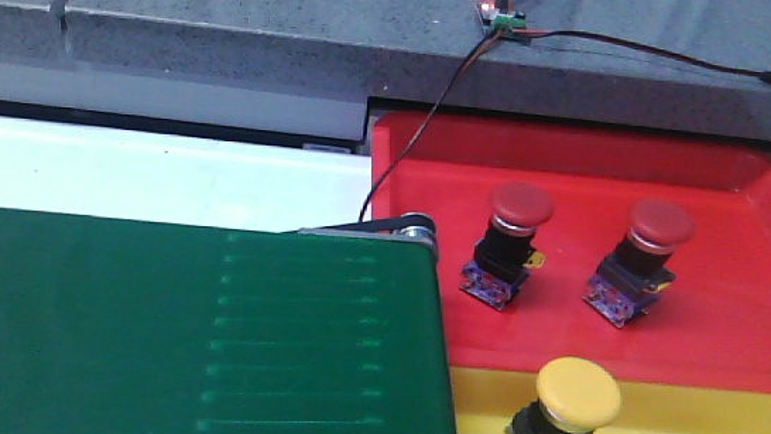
Question: Please work out how wide the red button located at [523, 204] is.
Options: 70 mm | 18 mm | 35 mm | 9 mm
Answer: 35 mm

Question: Please compute the straight-line distance between the red tray located at [710, 334] and the red button located at [523, 204].
Options: 707 mm | 161 mm | 337 mm | 77 mm
Answer: 161 mm

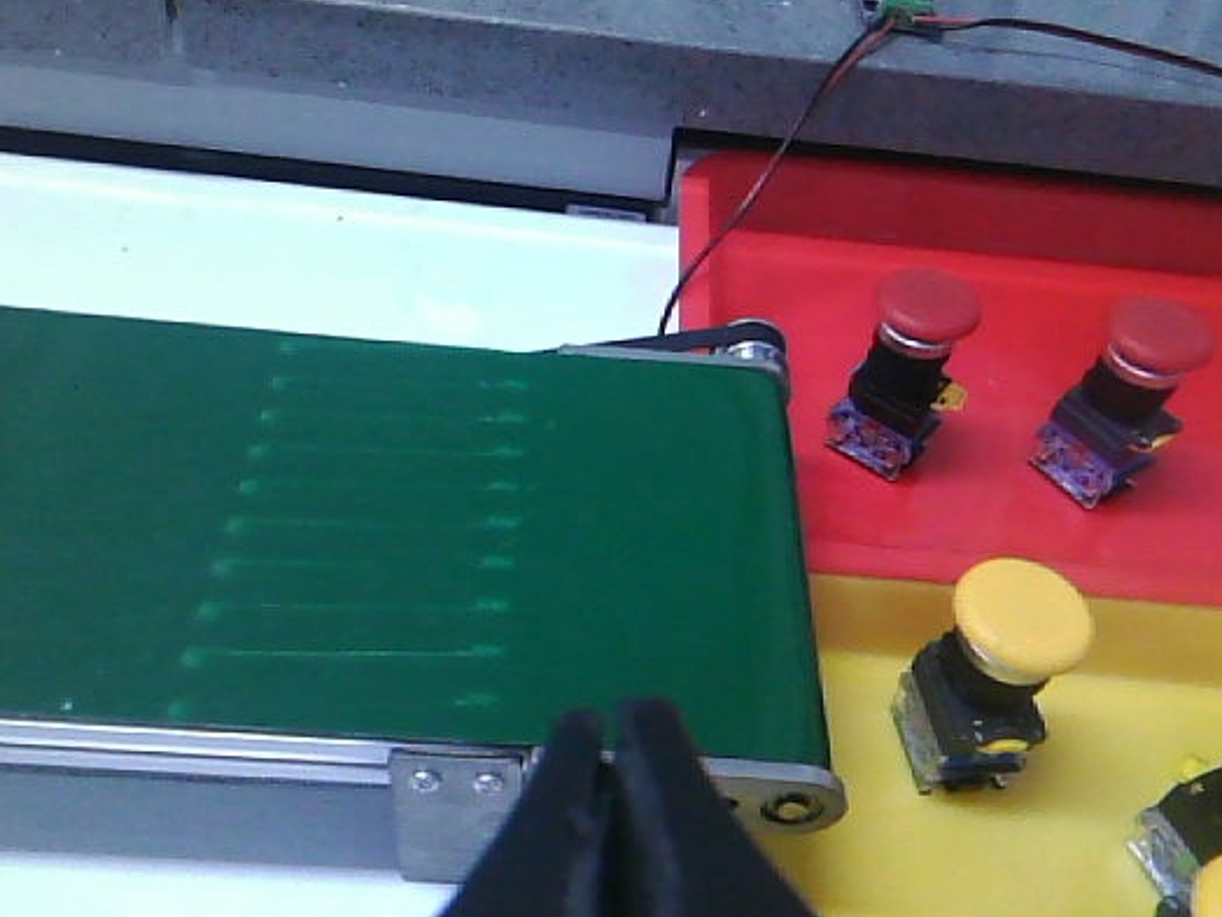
Question: Please compute the straight-line distance between the red button located at [929, 309] and the yellow tray located at [1027, 869].
Options: 186 mm | 57 mm | 103 mm | 335 mm
Answer: 186 mm

